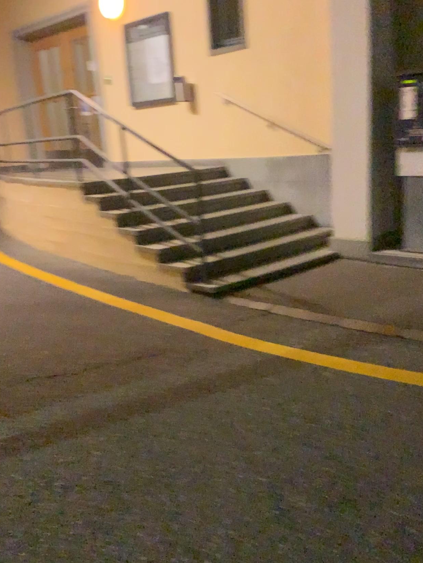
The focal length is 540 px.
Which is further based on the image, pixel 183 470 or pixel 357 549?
pixel 183 470

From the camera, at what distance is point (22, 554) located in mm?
2028

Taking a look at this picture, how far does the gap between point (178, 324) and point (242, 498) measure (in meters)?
1.97

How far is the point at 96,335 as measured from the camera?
3.95 m

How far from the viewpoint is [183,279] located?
15.8 feet

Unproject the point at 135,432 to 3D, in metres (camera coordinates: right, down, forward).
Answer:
(-0.38, 0.74, 2.73)

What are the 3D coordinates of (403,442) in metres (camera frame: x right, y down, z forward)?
(0.88, 0.74, 2.51)

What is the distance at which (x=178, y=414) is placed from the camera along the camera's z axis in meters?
2.86

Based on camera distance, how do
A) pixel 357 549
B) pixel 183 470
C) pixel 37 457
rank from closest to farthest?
pixel 357 549, pixel 183 470, pixel 37 457

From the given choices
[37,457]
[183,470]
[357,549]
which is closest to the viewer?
[357,549]

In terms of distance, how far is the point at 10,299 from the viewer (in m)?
4.79

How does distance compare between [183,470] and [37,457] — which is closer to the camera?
[183,470]

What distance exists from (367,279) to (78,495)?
10.4ft

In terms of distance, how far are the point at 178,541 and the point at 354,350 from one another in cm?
184

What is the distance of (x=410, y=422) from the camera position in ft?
8.71

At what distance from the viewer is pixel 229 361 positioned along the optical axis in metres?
3.47

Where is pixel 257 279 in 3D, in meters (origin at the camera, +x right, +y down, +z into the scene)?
(0.41, -0.02, 4.84)

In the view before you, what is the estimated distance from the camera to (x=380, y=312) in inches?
157

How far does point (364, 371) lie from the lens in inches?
126

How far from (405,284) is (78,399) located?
9.24 ft

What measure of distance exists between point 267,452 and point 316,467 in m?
0.23

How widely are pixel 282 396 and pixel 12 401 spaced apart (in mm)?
1487
